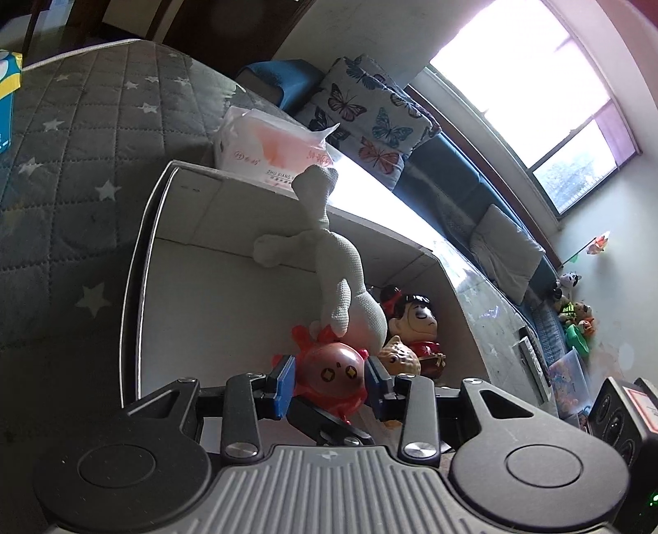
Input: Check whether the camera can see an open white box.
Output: Yes.
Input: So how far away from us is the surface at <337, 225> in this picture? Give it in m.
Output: Approx. 0.23 meters.
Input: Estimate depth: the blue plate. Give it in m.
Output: Blue plate not visible.
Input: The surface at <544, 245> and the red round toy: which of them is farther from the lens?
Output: The surface at <544, 245>.
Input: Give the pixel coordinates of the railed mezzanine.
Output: Not visible.
